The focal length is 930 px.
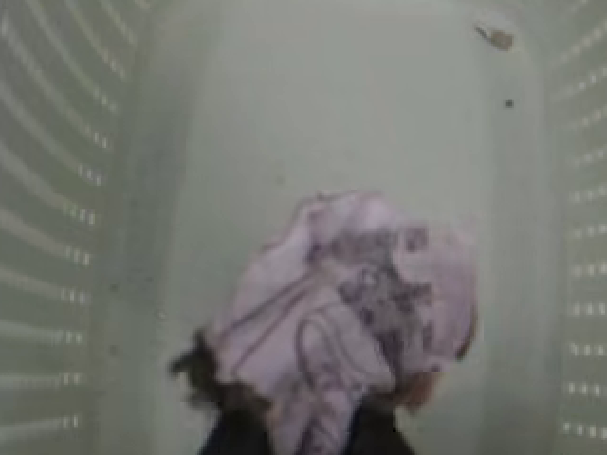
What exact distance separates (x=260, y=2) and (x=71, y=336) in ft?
0.363

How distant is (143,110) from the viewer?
0.864 feet

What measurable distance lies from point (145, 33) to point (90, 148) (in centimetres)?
4.1

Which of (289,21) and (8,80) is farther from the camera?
(289,21)

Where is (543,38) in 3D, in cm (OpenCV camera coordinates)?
(7.0, -5.5, 27.4)

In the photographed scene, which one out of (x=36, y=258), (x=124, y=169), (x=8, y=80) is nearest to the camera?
(x=8, y=80)

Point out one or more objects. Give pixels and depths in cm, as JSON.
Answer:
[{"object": "crumpled paper ball", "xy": [340, 309], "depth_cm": 11.1}]

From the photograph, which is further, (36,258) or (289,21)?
(289,21)

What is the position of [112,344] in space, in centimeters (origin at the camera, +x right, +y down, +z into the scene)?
(-5.2, 3.2, 25.2)

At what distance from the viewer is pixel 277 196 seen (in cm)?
26.4

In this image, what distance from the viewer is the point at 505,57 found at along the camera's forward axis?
277mm

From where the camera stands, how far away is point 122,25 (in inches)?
9.96

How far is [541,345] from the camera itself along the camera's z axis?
25.9cm

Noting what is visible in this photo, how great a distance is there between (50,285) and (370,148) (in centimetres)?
9.9

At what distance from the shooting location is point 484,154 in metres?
0.271

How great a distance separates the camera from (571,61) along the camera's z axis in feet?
0.873

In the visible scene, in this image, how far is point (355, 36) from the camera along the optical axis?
10.82 inches

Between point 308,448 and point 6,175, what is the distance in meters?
0.110
